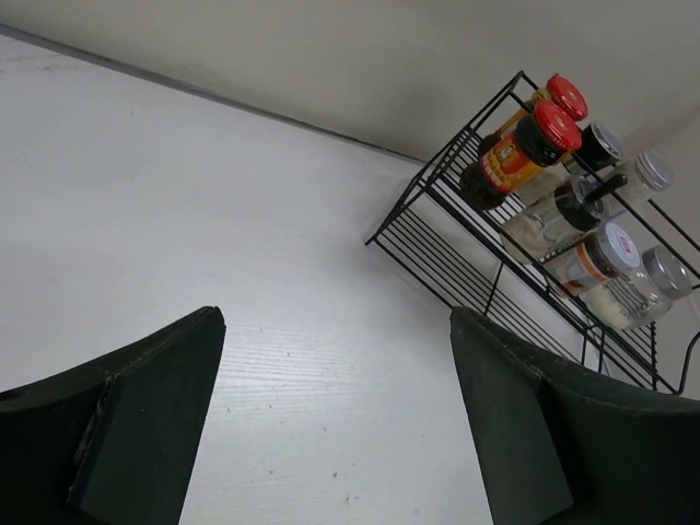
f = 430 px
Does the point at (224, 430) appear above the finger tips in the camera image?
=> No.
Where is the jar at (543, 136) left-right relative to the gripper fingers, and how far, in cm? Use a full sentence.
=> The TCP must translate sideways to align with the jar at (543, 136), by 20.8 cm to the right.
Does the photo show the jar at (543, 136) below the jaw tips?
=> No.
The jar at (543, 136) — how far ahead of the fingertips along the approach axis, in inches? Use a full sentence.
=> The fingertips would come level with the jar at (543, 136) after a forward move of 12.2 in.
